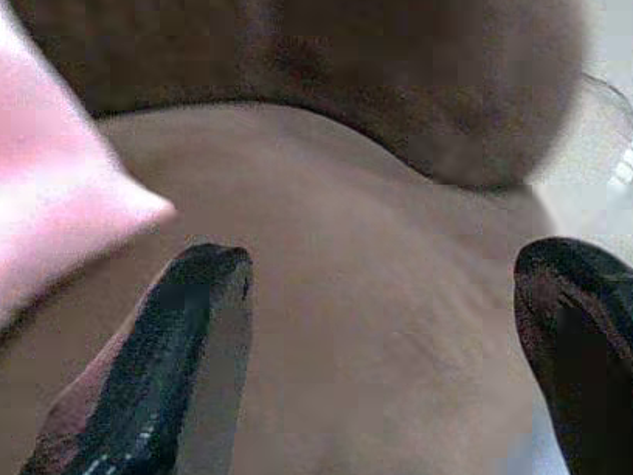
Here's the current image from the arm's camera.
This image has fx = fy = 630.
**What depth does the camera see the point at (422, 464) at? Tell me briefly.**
The point at (422, 464) appears at a camera distance of 0.458 m.

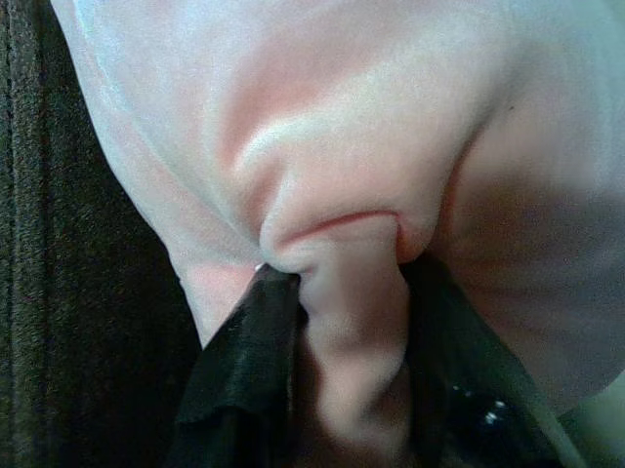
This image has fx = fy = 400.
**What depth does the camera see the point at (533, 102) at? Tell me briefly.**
The point at (533, 102) appears at a camera distance of 0.072 m.

